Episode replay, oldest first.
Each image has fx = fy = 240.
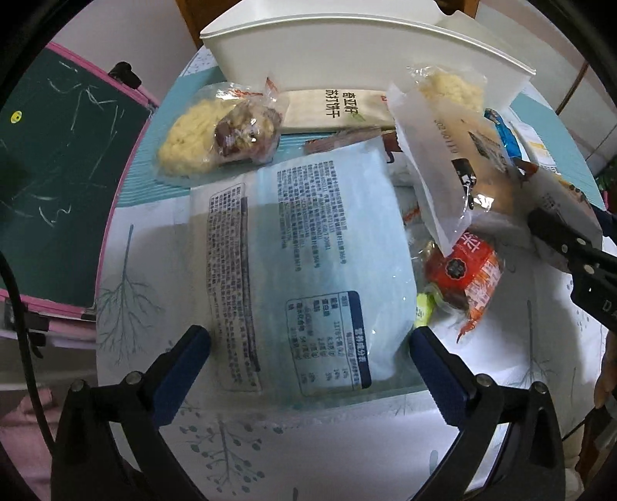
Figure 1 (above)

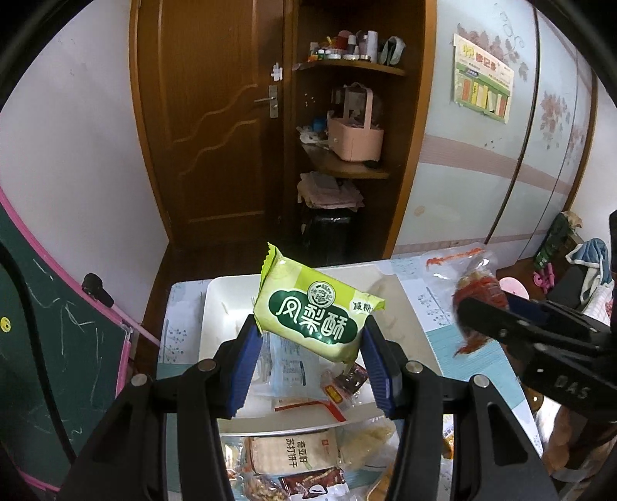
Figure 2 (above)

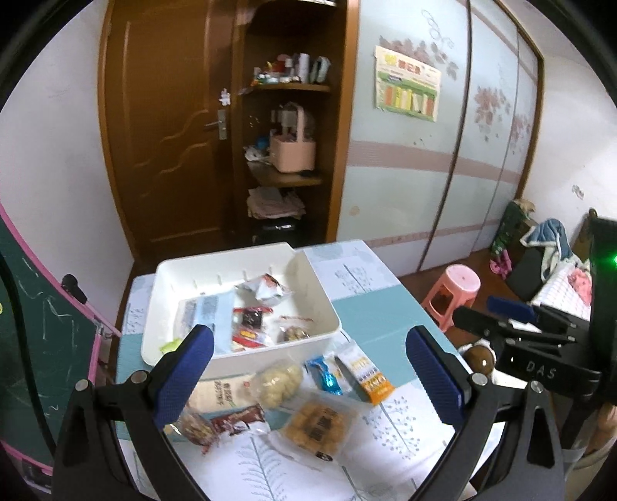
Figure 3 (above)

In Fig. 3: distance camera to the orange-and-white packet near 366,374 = 34cm.
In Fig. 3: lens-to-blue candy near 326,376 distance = 34cm.
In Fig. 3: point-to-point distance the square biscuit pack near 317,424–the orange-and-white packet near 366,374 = 12cm.
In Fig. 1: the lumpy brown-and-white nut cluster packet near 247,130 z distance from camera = 14cm.
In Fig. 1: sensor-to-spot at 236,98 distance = 15cm.
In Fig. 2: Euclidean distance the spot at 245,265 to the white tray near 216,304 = 112cm.
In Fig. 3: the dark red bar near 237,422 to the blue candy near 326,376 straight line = 15cm.
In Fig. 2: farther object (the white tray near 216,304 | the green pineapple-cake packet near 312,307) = The white tray.
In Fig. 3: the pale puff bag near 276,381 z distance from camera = 30cm.
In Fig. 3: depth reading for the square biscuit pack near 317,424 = 26cm.
